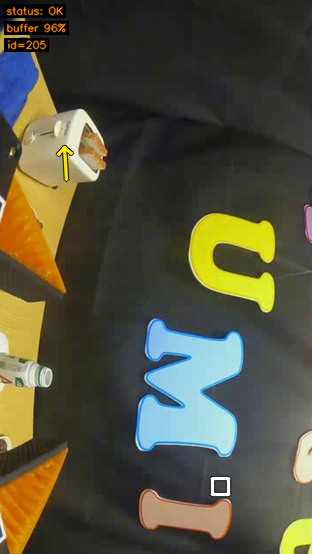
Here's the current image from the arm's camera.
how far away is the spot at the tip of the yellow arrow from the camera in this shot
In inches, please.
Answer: 20.7 inches
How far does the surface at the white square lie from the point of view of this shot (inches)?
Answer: 22.3 inches
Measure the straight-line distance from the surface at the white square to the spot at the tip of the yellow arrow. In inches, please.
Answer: 35.5 inches
